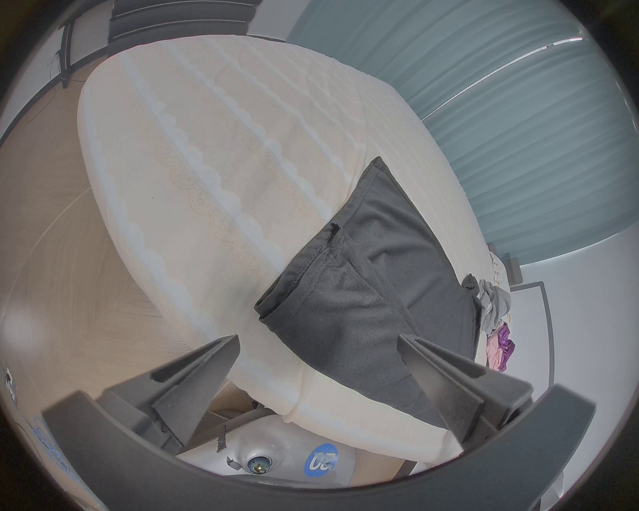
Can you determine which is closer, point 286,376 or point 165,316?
point 165,316

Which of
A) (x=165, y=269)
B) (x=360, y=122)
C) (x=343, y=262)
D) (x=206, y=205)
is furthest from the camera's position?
(x=360, y=122)

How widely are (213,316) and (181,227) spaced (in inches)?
2.76

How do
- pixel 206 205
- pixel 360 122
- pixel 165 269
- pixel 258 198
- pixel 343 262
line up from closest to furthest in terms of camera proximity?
pixel 165 269
pixel 206 205
pixel 258 198
pixel 343 262
pixel 360 122

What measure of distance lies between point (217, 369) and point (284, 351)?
0.067 meters

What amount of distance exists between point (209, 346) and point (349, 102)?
0.465 m

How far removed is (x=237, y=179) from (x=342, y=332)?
0.549 feet

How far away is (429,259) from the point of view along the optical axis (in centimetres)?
28.9

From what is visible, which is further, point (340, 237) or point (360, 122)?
point (360, 122)

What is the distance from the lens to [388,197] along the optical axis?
25.4 cm

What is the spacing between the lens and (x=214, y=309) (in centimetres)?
11.0

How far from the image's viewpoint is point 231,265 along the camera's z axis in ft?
0.403

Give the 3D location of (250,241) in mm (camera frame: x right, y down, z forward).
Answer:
(-55, -12, 135)

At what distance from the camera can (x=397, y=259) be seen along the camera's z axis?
22.8 cm

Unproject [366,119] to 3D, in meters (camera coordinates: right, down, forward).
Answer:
(0.107, -0.303, 0.316)

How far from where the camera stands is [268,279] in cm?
13.6

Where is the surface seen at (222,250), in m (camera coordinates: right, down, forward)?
(-0.073, -0.004, 0.121)

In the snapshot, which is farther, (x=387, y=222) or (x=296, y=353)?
(x=387, y=222)

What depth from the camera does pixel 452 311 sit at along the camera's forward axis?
309 mm

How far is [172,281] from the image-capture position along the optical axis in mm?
100

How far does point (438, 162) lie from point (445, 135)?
768mm

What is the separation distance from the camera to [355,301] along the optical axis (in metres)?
0.166

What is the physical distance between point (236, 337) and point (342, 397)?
125 mm
